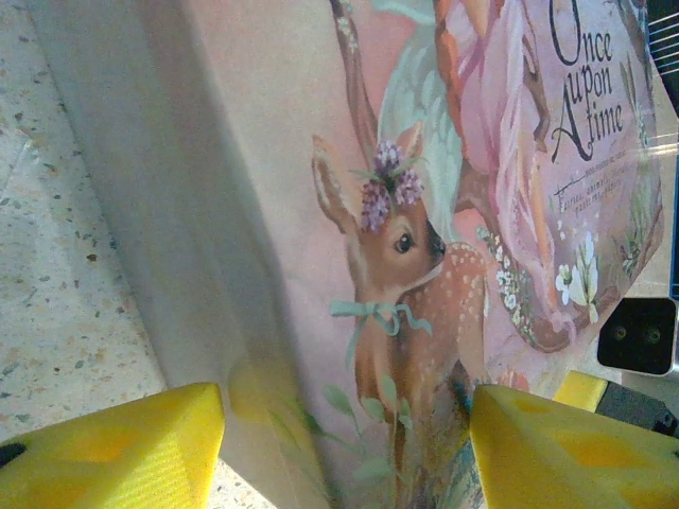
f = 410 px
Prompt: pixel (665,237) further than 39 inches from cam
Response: no

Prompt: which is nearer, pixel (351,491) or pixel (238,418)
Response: pixel (351,491)

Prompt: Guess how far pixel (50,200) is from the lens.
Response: 4.4 inches

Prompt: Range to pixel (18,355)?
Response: 4.2 inches

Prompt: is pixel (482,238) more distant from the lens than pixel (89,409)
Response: no

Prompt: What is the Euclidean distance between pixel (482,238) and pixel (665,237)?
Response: 26.8 inches

